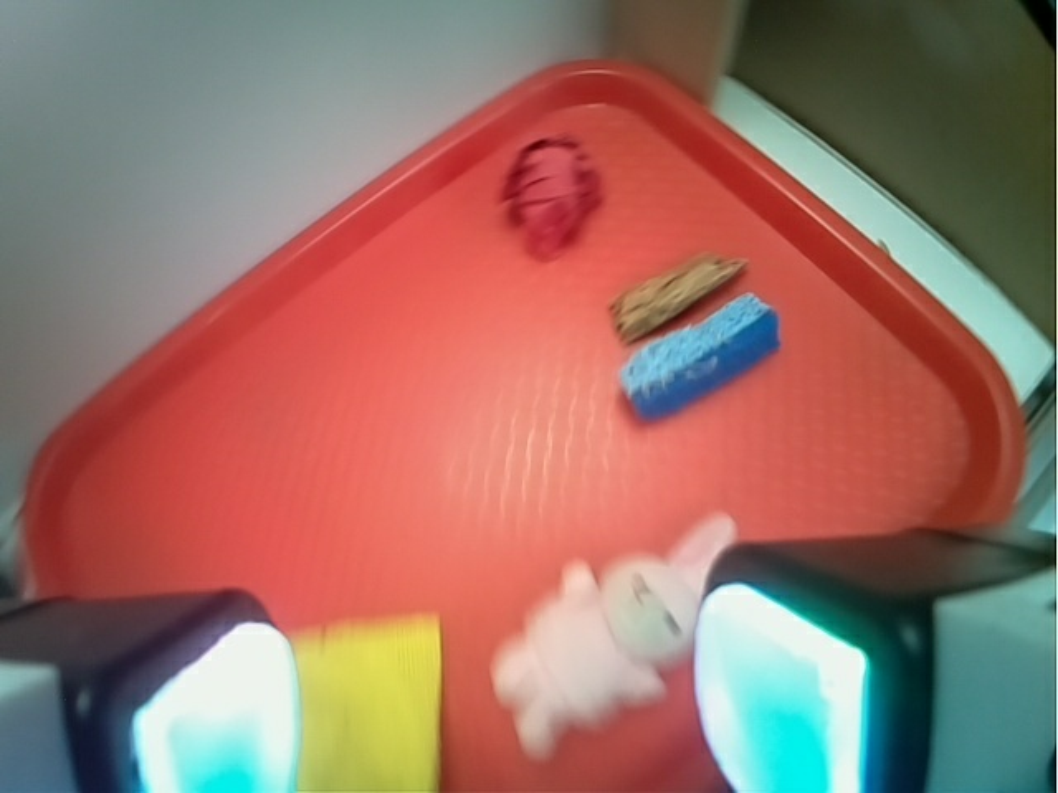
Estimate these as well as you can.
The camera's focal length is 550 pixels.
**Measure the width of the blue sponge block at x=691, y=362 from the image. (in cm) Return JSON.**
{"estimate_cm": 2.9}

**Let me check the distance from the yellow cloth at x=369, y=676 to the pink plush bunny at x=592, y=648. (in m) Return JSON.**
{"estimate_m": 0.091}

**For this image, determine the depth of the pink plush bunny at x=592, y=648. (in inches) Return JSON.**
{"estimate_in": 7.8}

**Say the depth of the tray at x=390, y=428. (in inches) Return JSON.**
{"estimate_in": 9.9}

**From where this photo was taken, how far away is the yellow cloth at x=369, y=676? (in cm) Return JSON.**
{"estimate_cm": 21.6}

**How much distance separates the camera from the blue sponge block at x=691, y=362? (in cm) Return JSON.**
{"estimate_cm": 22.4}

